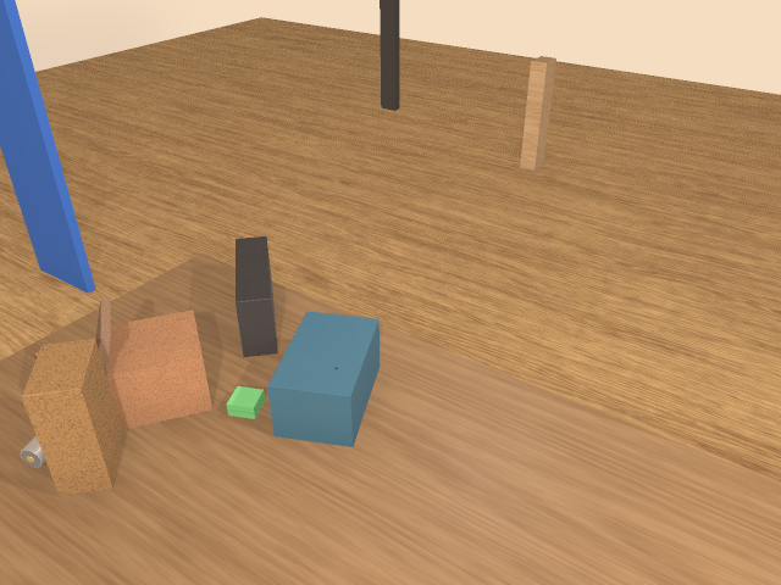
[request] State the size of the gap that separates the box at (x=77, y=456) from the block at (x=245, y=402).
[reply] 12cm
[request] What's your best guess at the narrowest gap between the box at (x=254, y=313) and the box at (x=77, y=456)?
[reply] 18cm
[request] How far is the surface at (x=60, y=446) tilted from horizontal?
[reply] 90 degrees
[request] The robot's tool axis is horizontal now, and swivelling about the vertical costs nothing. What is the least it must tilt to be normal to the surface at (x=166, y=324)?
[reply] 90 degrees
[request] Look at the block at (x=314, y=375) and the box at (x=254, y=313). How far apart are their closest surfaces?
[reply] 4cm
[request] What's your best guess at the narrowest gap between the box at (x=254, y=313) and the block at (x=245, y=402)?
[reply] 8cm
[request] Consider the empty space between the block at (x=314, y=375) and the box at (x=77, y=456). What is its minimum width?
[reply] 17cm
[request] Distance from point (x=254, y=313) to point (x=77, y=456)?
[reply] 27cm
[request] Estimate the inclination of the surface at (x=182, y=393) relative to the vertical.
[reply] 0 degrees
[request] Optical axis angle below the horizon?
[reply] 33 degrees
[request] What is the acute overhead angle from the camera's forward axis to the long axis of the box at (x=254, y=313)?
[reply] 10 degrees
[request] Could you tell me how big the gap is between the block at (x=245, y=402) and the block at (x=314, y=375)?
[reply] 3cm
